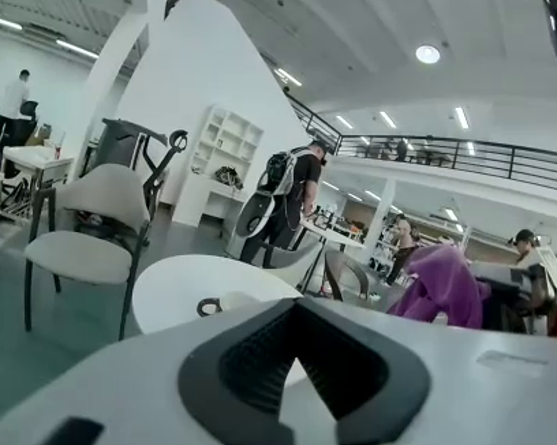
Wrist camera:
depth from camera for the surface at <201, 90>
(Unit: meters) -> About 3.242 m from the camera.
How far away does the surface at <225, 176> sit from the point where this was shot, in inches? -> Close to 144.8 in.
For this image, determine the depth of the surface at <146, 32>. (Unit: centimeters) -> About 216.9 cm from the camera.
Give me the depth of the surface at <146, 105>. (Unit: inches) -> Estimated at 114.4 in.
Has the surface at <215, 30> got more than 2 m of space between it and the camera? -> Yes.
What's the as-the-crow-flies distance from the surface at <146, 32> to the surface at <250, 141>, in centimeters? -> About 271.8 cm.
